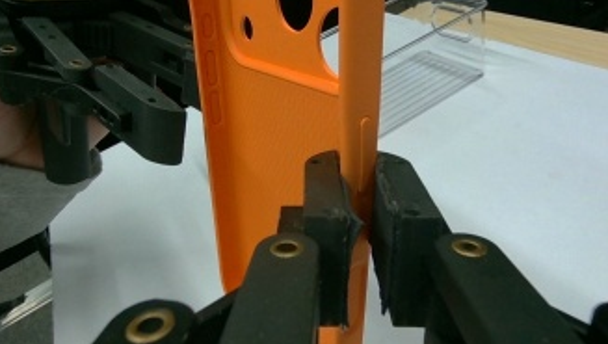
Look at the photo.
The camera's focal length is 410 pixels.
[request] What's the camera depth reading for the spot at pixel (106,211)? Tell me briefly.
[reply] Its depth is about 40 cm.
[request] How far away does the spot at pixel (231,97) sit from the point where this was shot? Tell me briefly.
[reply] 13 cm from the camera.
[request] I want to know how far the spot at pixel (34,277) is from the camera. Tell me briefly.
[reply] 142 cm from the camera.
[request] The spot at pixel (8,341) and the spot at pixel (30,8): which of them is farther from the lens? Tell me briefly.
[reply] The spot at pixel (8,341) is further.
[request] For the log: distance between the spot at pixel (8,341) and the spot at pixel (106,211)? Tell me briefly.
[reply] Somewhere around 117 cm.
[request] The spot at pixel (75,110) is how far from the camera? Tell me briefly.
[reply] It's about 16 cm away.
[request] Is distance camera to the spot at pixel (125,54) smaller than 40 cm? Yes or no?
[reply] Yes
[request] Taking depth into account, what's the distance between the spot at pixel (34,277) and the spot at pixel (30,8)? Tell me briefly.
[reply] 155 cm
